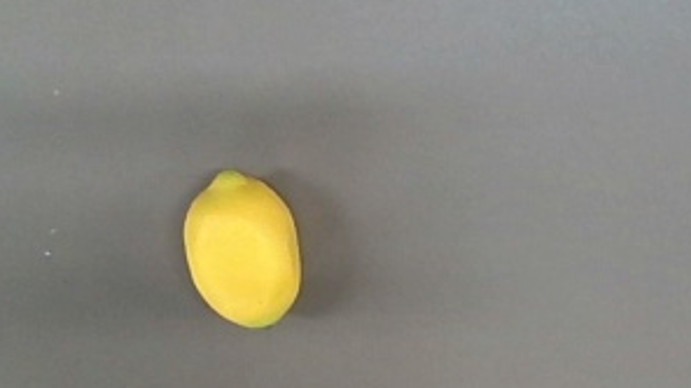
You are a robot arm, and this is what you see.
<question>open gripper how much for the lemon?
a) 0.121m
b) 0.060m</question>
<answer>b) 0.060m</answer>
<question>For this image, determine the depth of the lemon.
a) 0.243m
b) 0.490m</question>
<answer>b) 0.490m</answer>
